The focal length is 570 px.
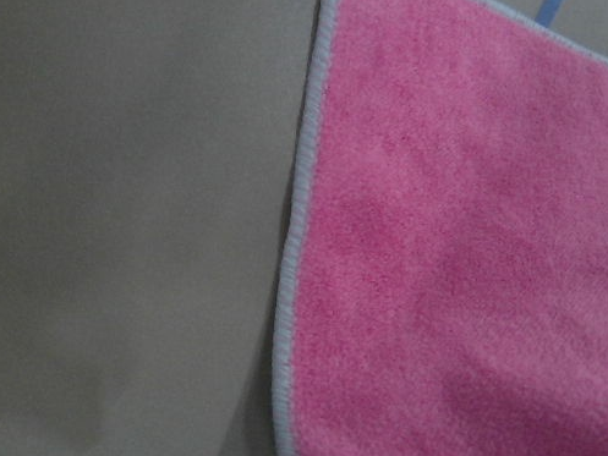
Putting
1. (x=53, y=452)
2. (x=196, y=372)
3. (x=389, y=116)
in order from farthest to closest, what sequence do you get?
(x=389, y=116)
(x=196, y=372)
(x=53, y=452)

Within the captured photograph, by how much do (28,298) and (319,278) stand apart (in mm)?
96

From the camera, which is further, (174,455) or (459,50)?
(459,50)

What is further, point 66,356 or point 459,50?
point 459,50

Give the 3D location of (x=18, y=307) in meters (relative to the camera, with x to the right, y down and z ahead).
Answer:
(-0.082, 0.023, 0.162)

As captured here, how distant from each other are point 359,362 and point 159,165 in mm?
104

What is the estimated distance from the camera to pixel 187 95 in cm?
18.5

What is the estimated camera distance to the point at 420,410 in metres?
0.23

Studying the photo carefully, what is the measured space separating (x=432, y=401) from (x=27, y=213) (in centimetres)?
16.4

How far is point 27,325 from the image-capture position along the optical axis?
16.4cm

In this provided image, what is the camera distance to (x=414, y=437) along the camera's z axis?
0.732 feet

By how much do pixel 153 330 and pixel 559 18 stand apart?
241mm

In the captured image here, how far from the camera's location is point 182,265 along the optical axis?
0.19 m

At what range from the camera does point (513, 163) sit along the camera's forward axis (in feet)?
0.85

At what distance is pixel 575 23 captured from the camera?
0.28 m

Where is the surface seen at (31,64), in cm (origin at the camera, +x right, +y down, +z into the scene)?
(-7.8, -4.7, 16.2)

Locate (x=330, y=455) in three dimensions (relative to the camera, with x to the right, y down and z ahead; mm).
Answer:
(10, 82, 206)

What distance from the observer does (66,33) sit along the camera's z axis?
16.6 centimetres

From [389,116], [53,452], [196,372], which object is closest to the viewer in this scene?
[53,452]

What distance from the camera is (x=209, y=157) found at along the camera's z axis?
0.621 feet

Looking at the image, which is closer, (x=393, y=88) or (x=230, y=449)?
(x=230, y=449)

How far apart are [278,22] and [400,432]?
0.525ft
